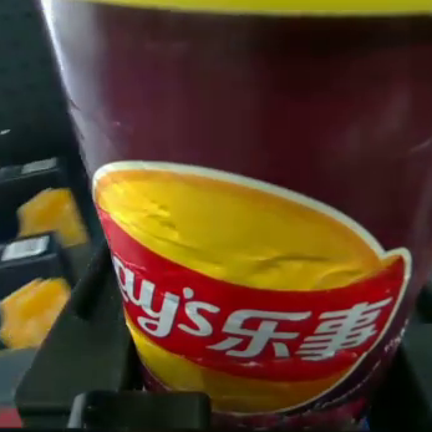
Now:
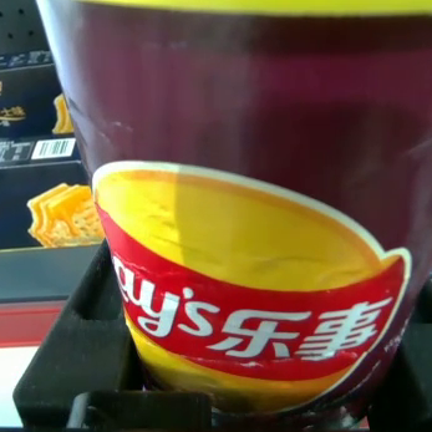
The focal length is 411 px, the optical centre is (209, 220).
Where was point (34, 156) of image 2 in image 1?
[5, 257]
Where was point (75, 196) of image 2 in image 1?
[47, 290]
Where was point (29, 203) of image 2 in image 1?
out of view
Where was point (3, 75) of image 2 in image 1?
out of view
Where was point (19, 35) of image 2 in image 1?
out of view
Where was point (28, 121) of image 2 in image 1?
out of view
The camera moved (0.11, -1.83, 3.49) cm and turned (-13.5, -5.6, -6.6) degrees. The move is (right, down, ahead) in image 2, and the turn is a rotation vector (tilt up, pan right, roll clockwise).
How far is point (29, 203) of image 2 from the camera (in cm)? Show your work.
In image 1: out of view, so can't triangulate
Estimated depth ≈ 32.5 cm
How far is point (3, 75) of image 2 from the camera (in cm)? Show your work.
In image 1: out of view, so can't triangulate
Estimated depth ≈ 38.6 cm
